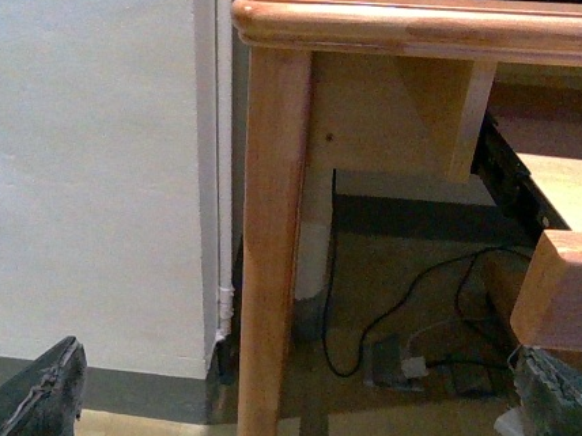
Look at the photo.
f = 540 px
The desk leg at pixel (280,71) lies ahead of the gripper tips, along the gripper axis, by 10 in.
